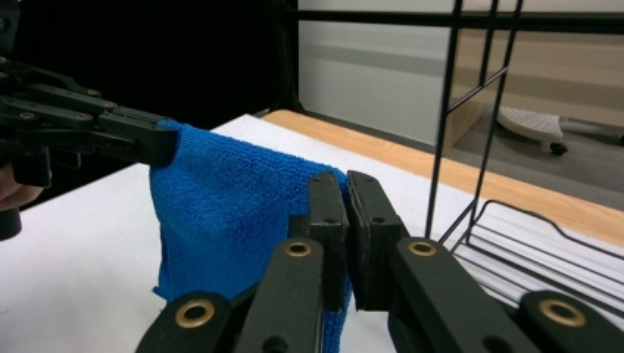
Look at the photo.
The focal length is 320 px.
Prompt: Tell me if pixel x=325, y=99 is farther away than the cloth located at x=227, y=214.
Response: yes

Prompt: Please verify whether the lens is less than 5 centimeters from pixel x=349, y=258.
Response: no

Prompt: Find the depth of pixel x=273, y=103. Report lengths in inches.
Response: I'd estimate 70.6 inches.

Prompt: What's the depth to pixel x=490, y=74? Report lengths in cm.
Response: Close to 125.0 centimeters.

